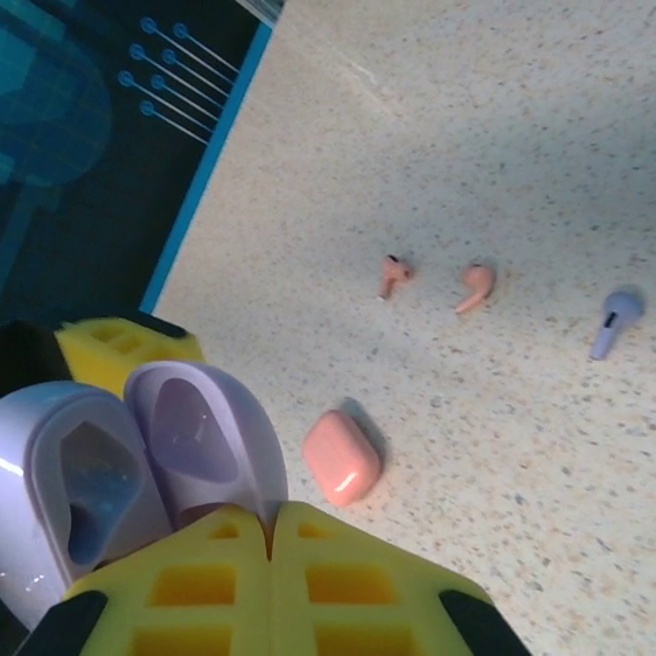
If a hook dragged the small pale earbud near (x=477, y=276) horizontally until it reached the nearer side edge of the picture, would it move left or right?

Right.

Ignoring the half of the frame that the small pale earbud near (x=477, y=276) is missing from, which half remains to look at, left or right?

Right.

